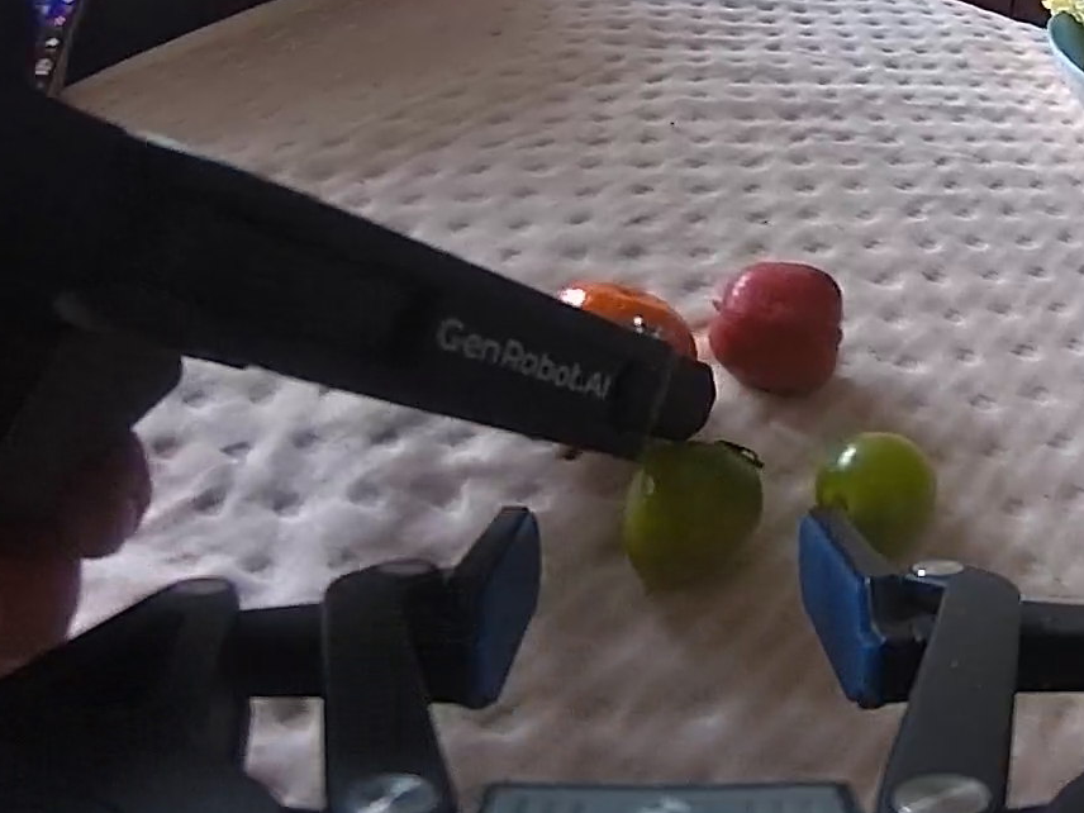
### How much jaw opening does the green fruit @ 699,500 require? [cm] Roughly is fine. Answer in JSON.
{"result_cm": 3}

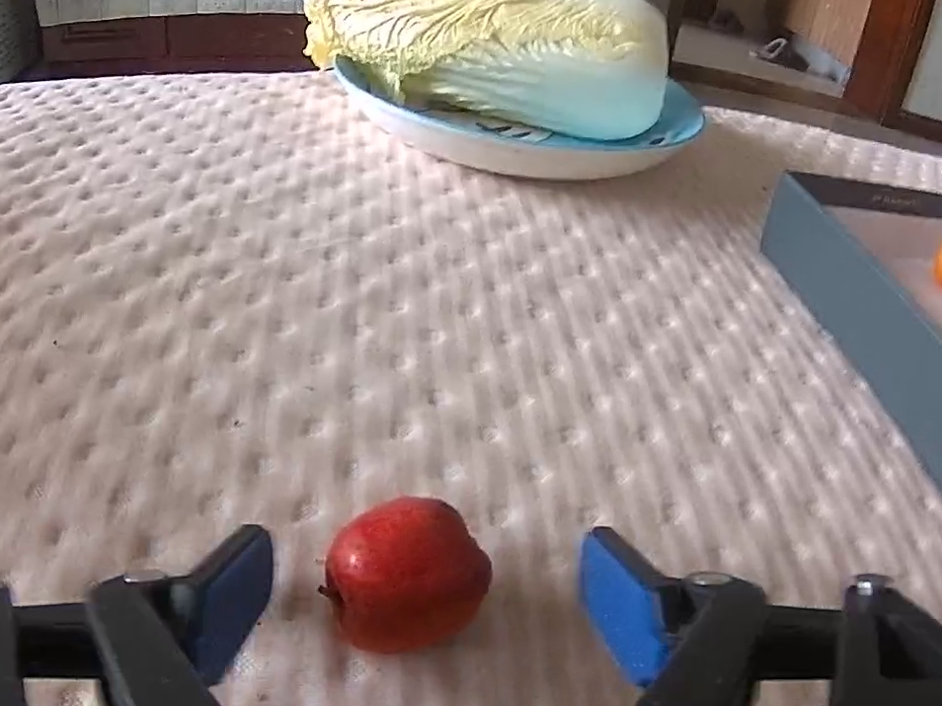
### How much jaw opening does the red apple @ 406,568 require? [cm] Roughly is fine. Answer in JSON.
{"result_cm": 3}

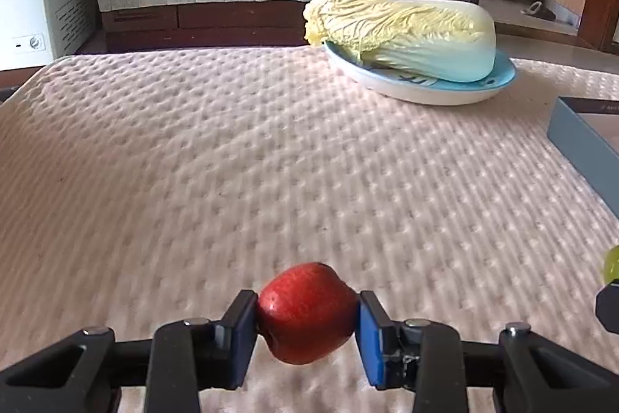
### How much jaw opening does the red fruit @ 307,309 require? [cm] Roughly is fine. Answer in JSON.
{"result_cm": 3}

